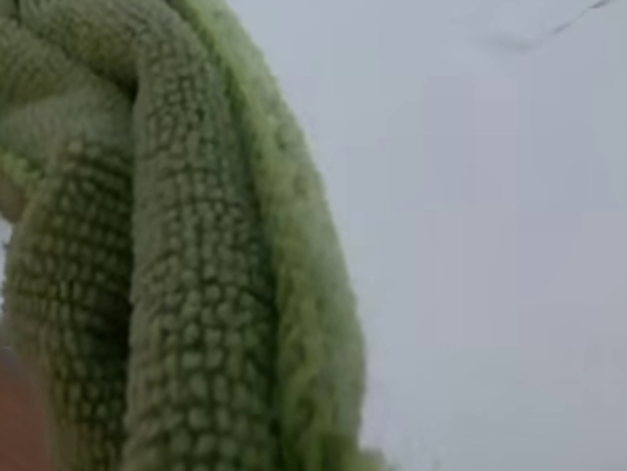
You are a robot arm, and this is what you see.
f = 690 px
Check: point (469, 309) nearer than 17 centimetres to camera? No
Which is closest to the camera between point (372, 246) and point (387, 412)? Point (372, 246)
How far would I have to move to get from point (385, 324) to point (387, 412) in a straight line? 9.9 centimetres
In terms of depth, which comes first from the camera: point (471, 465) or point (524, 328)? Point (524, 328)
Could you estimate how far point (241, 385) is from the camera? 7.0 centimetres
